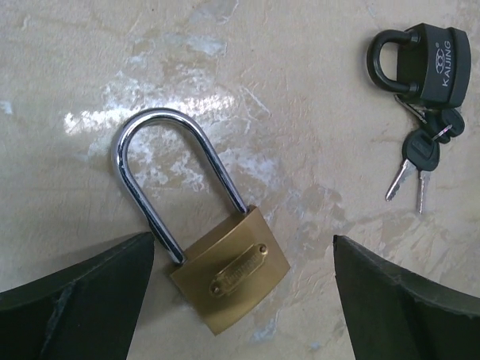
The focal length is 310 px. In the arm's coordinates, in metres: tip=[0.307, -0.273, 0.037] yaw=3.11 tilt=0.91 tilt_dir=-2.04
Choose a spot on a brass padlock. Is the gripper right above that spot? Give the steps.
Brass padlock: at (226, 273)
Going straight down, the gripper lands at: (233, 240)
Error right in the picture ≈ -0.004 m
Error up in the picture ≈ -0.016 m
Picture right, in the arm's axes = (cos(yaw), sin(yaw)) = (cos(3.11), sin(3.11)) = (-1.000, 0.032)
Picture up, in the arm's axes = (-sin(yaw), cos(yaw)) = (-0.032, -1.000)
Move = error right × picture right + error up × picture up = -0.004 × (-1.000, 0.032) + (-0.016) × (-0.032, -1.000) = (0.005, 0.016) m
Target = tip + move = (0.307, -0.273) + (0.005, 0.016) = (0.312, -0.257) m
Distance to move = √(0.005² + 0.016²) = 0.017 m
Lined up (within 0.02 m)? 0.017 < 0.02, so yes
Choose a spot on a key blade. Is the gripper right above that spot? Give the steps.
Key blade: at (408, 168)
Going straight down, the gripper lands at: (233, 240)
Error right in the picture ≈ 0.156 m
Error up in the picture ≈ 0.040 m
Picture right, in the arm's axes = (cos(yaw), sin(yaw)) = (cos(3.11), sin(3.11)) = (-1.000, 0.032)
Picture up, in the arm's axes = (-sin(yaw), cos(yaw)) = (-0.032, -1.000)
Move = error right × picture right + error up × picture up = 0.156 × (-1.000, 0.032) + 0.040 × (-0.032, -1.000) = (-0.157, -0.035) m
Target = tip + move = (0.307, -0.273) + (-0.157, -0.035) = (0.150, -0.308) m
Distance to move = √((-0.157)² + (-0.035)²) = 0.161 m
Lined up (within 0.02 m)? 0.161 ≥ 0.02, so no
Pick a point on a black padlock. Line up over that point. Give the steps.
Black padlock: at (434, 55)
Going straight down, the gripper lands at: (233, 240)
Error right in the picture ≈ 0.146 m
Error up in the picture ≈ 0.118 m
Picture right, in the arm's axes = (cos(yaw), sin(yaw)) = (cos(3.11), sin(3.11)) = (-1.000, 0.032)
Picture up, in the arm's axes = (-sin(yaw), cos(yaw)) = (-0.032, -1.000)
Move = error right × picture right + error up × picture up = 0.146 × (-1.000, 0.032) + 0.118 × (-0.032, -1.000) = (-0.150, -0.113) m
Target = tip + move = (0.307, -0.273) + (-0.150, -0.113) = (0.157, -0.386) m
Distance to move = √((-0.150)² + (-0.113)²) = 0.188 m
Lined up before moving (within 0.02 m)? 0.188 ≥ 0.02, so no
